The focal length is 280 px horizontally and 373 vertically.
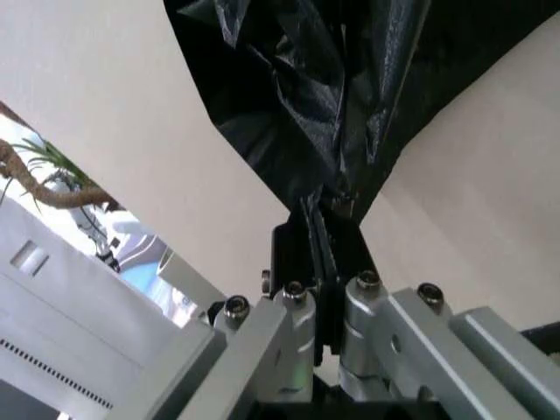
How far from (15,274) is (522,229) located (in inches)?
49.32

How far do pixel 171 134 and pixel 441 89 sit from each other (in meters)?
0.356

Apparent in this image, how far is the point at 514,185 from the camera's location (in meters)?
0.335

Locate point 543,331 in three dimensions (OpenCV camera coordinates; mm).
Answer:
(420, 142, 442)

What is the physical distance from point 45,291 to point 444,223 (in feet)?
3.688

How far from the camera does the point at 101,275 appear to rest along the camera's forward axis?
3.380ft

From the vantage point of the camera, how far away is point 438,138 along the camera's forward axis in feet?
1.082

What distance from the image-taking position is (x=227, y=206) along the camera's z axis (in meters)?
0.481

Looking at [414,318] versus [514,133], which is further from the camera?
[514,133]

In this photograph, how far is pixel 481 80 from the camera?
28.8 cm

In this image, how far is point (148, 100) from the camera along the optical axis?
0.405m

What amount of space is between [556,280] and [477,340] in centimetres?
46.8

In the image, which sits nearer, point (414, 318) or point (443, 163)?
point (414, 318)

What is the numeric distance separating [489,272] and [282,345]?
1.513ft

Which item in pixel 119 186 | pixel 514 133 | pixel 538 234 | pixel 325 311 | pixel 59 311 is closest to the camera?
pixel 325 311

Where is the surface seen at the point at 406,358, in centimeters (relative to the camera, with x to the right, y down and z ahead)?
(3.3, 2.8, 7.2)

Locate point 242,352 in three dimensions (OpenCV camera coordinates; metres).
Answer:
(-0.008, 0.025, 0.067)

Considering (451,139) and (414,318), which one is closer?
(414,318)

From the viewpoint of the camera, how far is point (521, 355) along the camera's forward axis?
0.063m

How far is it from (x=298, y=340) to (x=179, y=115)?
376mm

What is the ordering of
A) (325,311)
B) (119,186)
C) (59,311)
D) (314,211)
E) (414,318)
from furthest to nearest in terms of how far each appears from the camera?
(59,311) → (119,186) → (314,211) → (325,311) → (414,318)

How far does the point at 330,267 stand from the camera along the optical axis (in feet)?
0.333

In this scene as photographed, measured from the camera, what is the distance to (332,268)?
0.330 ft
